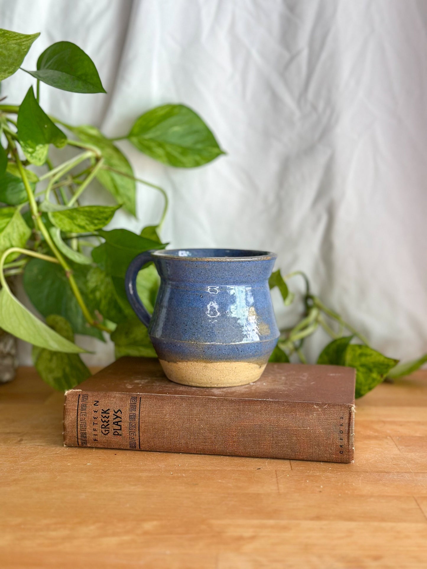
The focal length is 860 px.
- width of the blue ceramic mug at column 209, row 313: 114 mm.
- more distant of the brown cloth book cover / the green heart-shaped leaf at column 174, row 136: The green heart-shaped leaf.
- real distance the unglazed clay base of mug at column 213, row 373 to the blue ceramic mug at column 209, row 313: 45 mm.
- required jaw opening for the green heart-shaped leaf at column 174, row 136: 57 mm.
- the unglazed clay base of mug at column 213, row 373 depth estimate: 645 mm.
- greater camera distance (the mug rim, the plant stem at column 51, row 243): The plant stem.
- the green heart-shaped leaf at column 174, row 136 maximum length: 89 mm.
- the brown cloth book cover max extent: 208 mm.
